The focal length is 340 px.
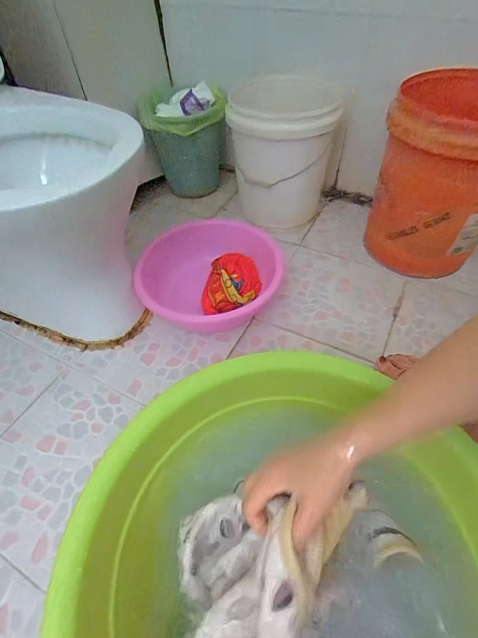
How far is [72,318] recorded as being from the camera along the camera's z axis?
73.4 cm

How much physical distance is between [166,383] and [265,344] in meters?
0.224

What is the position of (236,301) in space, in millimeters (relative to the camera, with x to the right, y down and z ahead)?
(-6, -40, 774)

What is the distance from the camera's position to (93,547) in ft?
1.227

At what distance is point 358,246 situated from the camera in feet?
3.190

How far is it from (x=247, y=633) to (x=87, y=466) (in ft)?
1.275

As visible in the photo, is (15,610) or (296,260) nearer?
(15,610)

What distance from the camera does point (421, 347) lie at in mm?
733

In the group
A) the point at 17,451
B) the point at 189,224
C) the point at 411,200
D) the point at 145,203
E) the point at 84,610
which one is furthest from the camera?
the point at 145,203

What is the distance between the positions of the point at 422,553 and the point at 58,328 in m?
0.753

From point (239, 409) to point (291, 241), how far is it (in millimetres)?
614

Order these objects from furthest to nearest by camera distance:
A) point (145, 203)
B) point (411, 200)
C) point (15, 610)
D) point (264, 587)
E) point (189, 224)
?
point (145, 203), point (189, 224), point (411, 200), point (15, 610), point (264, 587)

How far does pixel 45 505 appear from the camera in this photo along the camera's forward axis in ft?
1.818

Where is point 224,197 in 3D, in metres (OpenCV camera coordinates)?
(-0.049, -0.404, 1.132)

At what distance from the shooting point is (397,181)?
0.754 meters

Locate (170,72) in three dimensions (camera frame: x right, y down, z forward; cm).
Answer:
(-19.6, -70.0, 96.6)

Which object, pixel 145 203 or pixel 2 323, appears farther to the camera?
pixel 145 203

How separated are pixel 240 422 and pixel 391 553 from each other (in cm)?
24.0

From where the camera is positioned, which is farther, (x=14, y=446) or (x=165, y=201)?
(x=165, y=201)

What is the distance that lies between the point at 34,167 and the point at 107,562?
64.9 cm

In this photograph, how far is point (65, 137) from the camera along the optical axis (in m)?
0.594

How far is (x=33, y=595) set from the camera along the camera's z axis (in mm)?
486

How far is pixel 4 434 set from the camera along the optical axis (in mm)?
626
